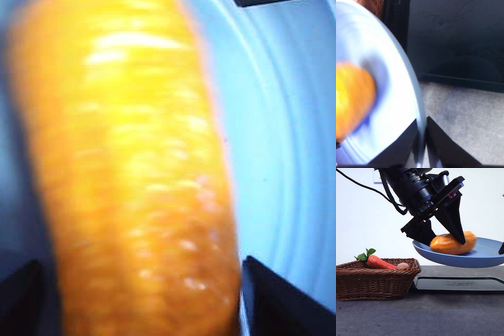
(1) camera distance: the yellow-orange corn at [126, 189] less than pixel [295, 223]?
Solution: Yes
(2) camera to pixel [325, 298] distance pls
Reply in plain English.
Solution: I'd say 19.3 centimetres.
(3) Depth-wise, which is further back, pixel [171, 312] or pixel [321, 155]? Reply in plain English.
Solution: Pixel [321, 155] is more distant.
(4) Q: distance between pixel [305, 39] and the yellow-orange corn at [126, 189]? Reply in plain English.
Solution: I'd say 12.4 centimetres.
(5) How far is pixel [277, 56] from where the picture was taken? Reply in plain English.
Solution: 19.4 centimetres, roughly.
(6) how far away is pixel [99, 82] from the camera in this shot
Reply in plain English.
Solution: Around 11.2 centimetres.
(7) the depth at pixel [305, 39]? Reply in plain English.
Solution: Depth: 19.7 centimetres.
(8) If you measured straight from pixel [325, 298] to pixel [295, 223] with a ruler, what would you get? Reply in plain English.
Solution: Close to 3.2 centimetres.
